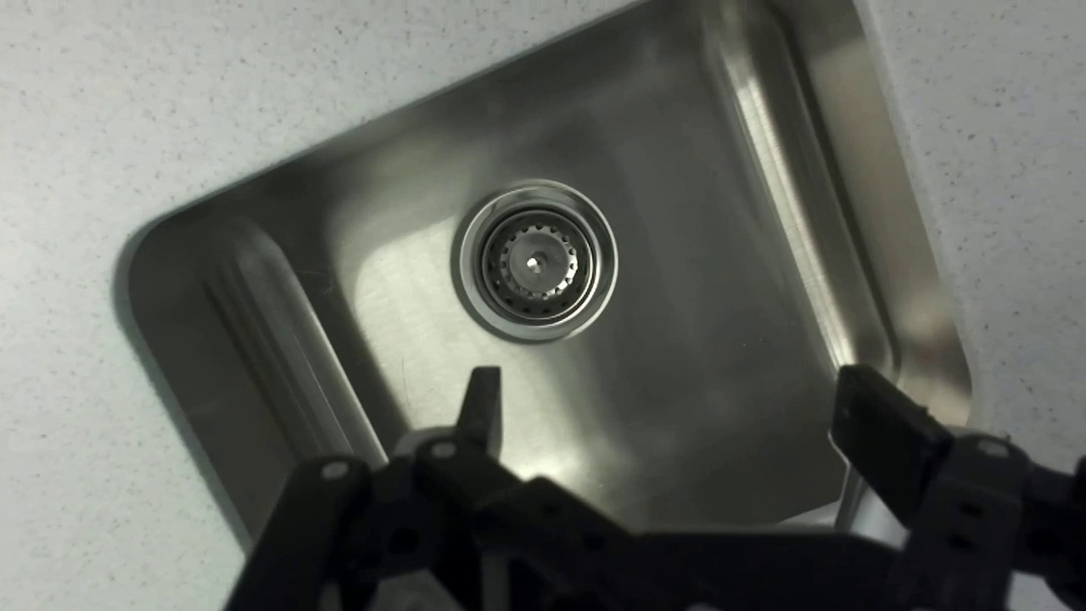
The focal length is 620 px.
the round drain at [537, 257] width estimate: 121 millimetres
the round drain at [537, 257] observed depth: 472 millimetres
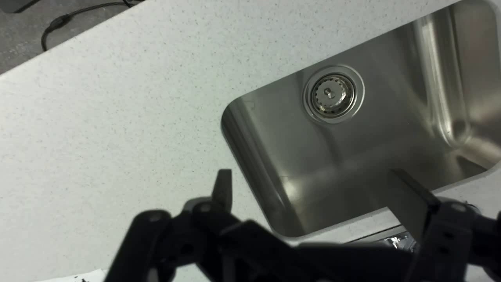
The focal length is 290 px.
the round drain at [333, 100] observed depth: 568 millimetres
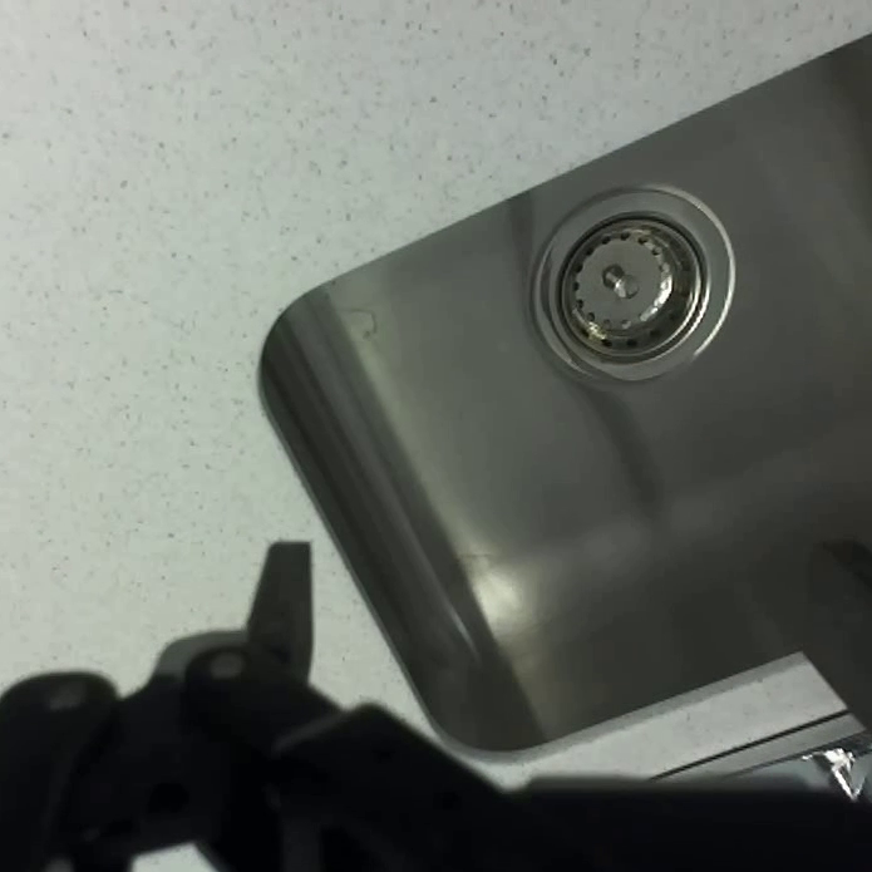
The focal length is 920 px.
the round drain at [636, 265] observed depth: 547 millimetres
